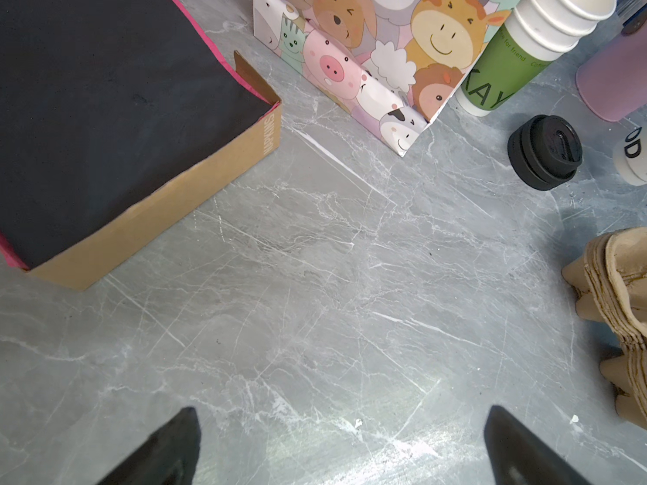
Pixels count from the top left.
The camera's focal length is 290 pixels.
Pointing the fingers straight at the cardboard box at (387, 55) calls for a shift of 37 mm right and 119 mm up.
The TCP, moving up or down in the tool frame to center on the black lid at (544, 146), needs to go 40 mm up.
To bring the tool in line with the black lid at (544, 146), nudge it right.
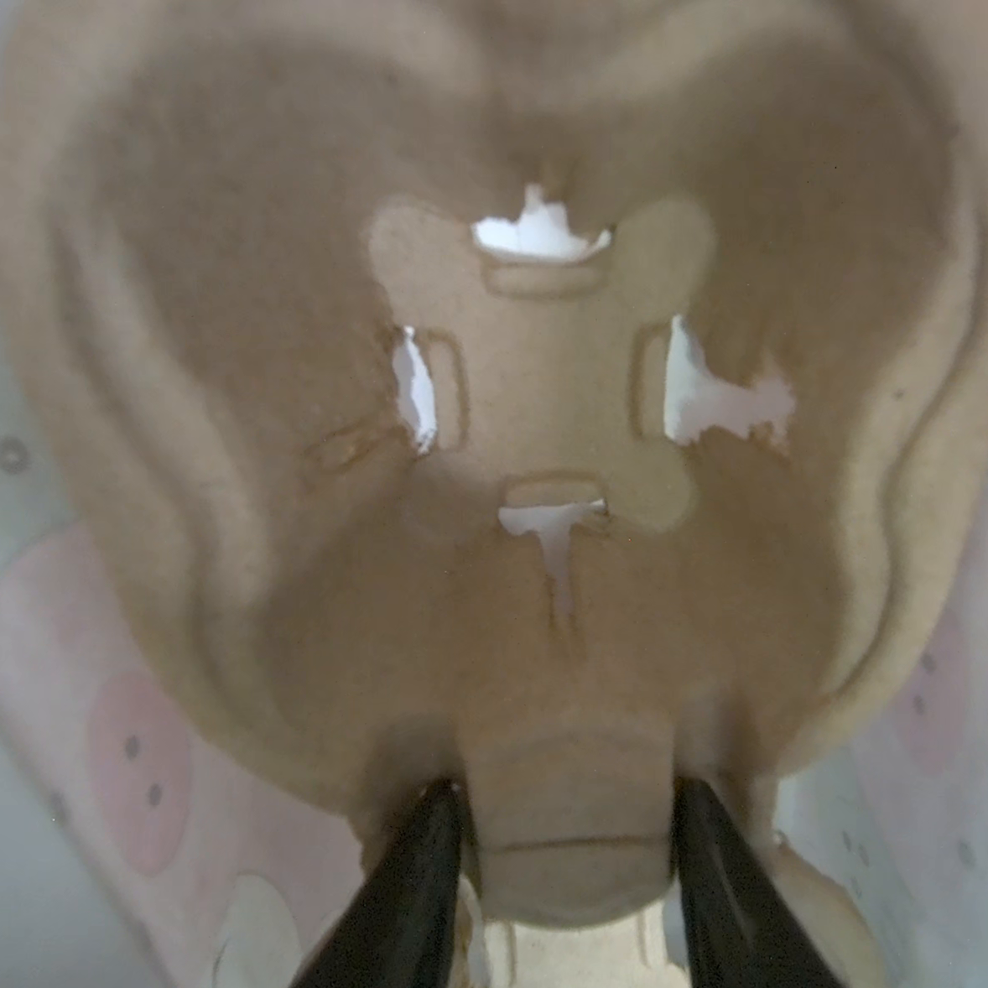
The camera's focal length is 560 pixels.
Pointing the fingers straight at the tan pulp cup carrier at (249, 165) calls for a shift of 41 mm left and 90 mm up.
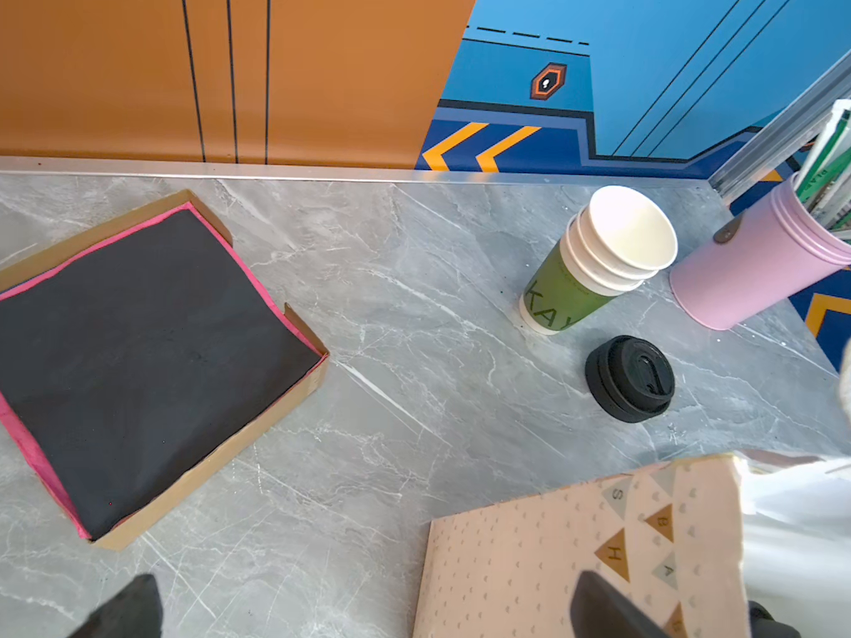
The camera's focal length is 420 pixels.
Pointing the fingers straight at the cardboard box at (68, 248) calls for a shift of 248 mm left and 7 mm up.
